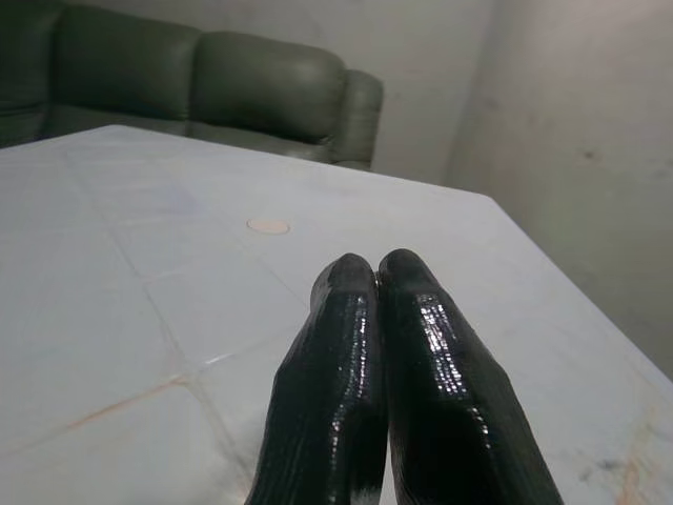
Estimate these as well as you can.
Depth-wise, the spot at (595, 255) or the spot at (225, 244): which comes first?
the spot at (225, 244)
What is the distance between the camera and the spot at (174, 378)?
approx. 25.0 cm
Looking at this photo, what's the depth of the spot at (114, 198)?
approx. 48.1 cm
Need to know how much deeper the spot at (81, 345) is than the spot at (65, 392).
approx. 3.4 cm
